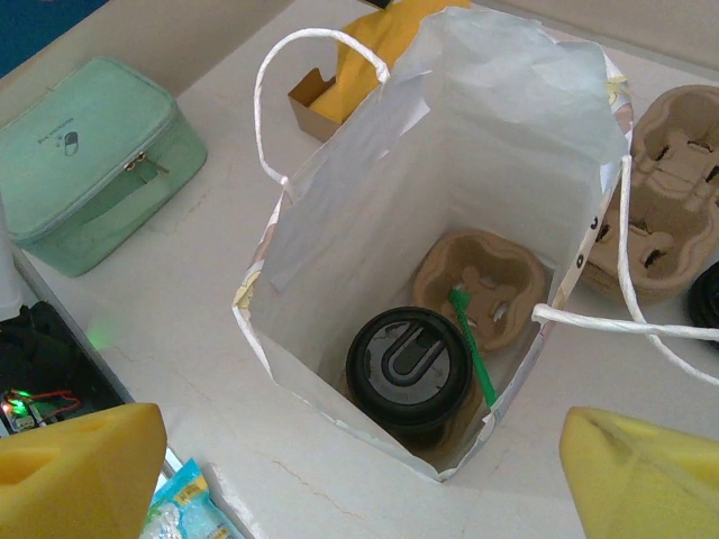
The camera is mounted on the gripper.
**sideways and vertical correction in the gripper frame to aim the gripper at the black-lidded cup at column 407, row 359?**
To center the black-lidded cup at column 407, row 359 on the tool axis, the gripper moves 3 centimeters right and 12 centimeters down.

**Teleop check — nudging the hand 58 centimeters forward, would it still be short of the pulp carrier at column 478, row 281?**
No.

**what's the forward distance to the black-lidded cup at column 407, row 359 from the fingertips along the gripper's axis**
Roughly 17 centimeters ahead of the tips.

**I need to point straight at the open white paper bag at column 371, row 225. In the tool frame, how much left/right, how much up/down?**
Move the gripper 1 centimeter right and 4 centimeters down.

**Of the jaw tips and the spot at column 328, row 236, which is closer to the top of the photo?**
The spot at column 328, row 236 is nearer the top of the photo than the jaw tips.

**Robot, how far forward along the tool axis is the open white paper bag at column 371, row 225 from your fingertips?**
I'd say 22 centimeters.

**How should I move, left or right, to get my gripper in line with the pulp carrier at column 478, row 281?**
From what I can see, right.

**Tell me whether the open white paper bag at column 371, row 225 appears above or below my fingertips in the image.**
The open white paper bag at column 371, row 225 appears above the fingertips in the image.

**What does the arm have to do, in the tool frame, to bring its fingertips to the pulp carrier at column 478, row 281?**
In the tool frame, the offset from the fingertips to the pulp carrier at column 478, row 281 is 12 centimeters right, 14 centimeters down and 32 centimeters forward.

